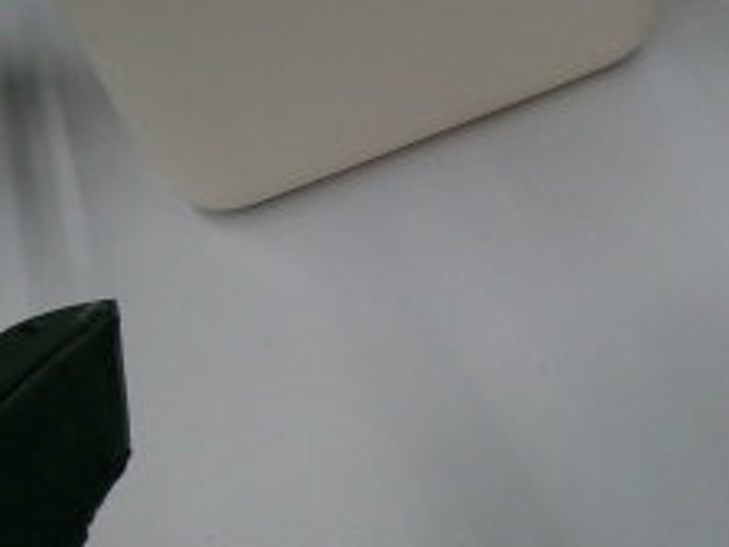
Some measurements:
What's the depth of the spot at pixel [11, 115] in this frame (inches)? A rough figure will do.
Depth: 15 inches.
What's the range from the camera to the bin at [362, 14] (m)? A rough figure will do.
Around 0.26 meters.
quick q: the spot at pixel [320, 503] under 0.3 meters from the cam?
yep
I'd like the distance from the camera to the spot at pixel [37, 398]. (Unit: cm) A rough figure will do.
It's roughly 7 centimeters from the lens.
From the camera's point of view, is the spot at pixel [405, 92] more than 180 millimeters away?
yep
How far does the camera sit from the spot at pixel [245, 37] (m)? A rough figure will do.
I'd estimate 0.25 meters.
